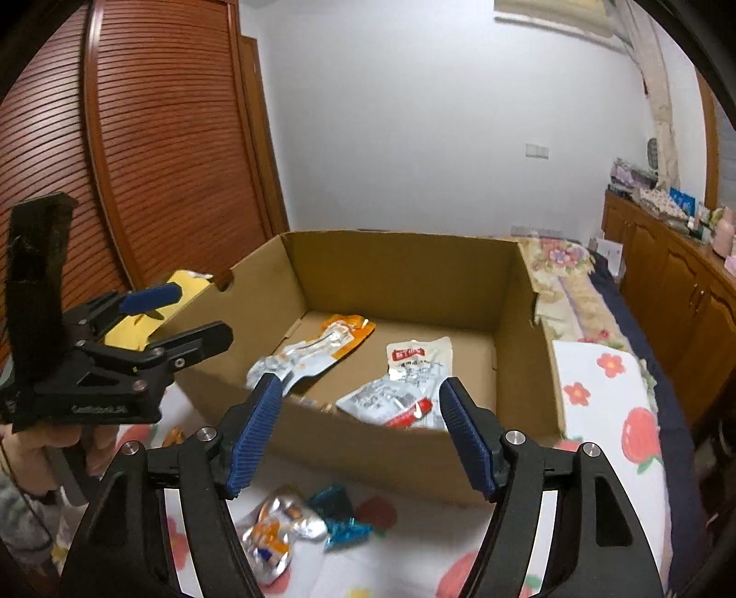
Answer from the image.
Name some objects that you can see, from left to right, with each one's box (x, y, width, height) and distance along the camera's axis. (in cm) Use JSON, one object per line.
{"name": "brown cardboard box", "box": [156, 231, 408, 273], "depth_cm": 31.2}
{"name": "orange white snack pouch", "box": [246, 315, 129, 81], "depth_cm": 33.6}
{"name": "blue foil wrapper", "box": [306, 484, 48, 37], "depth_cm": 18.3}
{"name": "blue foil wrapper", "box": [324, 518, 49, 34], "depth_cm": 14.9}

